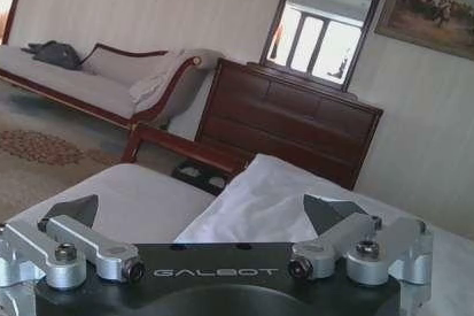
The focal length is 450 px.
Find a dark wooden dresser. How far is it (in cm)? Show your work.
Position in the image: (261, 110)
Edges: (209, 97), (368, 147)
Apparent size = √((368 - 209)² + (147 - 97)²) = 167 px
Real size ≈ 112.9 cm
Distance = focal length · real size / apparent size = 450 · 112.9 / 167 = 304.2 cm
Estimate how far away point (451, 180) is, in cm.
329.6
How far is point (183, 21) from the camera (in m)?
3.789
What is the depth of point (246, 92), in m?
3.221
